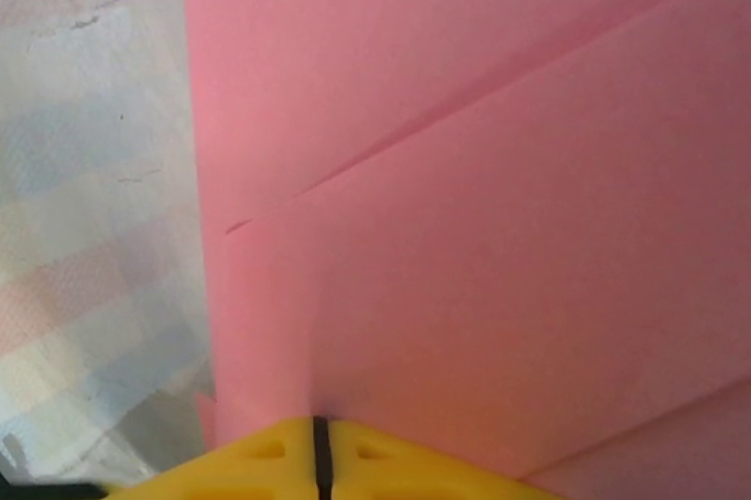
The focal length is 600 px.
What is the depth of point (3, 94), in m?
0.133
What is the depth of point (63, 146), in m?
0.121
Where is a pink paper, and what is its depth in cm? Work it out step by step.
Location: (573, 259)
Edges: (473, 105), (639, 423)
Apparent size = √((639 - 473)² + (423 - 105)²) = 359 px
True size ≈ 3.3 cm
Depth = focal length · true size / apparent size = 600 · 3.3 / 359 = 5.5 cm
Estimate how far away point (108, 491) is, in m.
0.129
